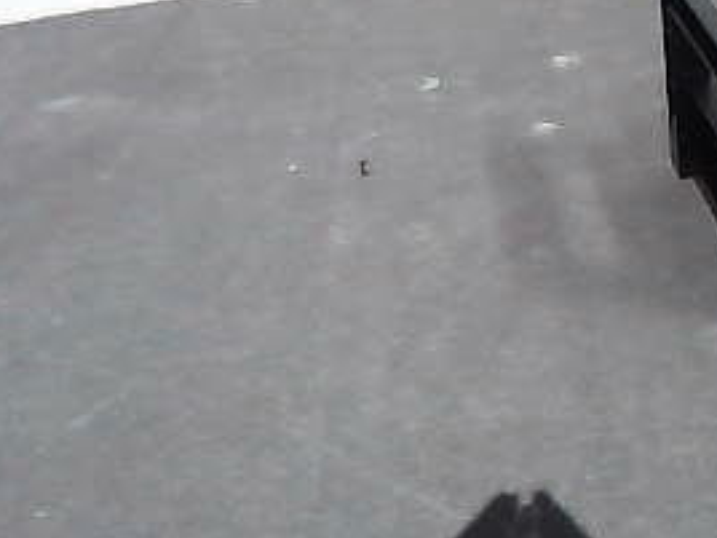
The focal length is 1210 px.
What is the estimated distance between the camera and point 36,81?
0.680 meters

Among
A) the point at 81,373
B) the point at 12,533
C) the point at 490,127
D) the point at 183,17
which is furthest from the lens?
the point at 183,17

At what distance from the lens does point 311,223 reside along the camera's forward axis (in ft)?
1.555

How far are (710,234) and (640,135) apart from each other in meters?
0.088

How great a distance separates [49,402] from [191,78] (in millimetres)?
275

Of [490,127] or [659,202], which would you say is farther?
[490,127]

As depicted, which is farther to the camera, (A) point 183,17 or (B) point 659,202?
(A) point 183,17

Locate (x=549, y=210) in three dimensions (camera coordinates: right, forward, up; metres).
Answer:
(0.071, 0.447, 0.022)

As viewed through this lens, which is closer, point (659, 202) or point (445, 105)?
point (659, 202)

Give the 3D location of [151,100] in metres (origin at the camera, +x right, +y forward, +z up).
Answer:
(-0.101, 0.623, 0.083)

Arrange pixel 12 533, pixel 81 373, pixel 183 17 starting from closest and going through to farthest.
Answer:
pixel 12 533 → pixel 81 373 → pixel 183 17

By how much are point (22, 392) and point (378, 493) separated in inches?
5.56

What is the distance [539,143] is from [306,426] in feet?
0.620

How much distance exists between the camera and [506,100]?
0.541 metres

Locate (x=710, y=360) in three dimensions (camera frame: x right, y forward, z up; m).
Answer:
(0.103, 0.348, -0.027)

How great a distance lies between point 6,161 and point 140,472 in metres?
0.270

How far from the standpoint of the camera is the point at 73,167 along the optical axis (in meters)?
0.566

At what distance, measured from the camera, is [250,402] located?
1.246 feet

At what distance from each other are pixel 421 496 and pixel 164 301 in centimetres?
15.5

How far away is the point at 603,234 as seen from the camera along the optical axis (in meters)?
0.423

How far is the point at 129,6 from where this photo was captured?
0.770 m

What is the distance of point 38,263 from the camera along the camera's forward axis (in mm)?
490

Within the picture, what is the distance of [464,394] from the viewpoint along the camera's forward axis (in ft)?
1.179
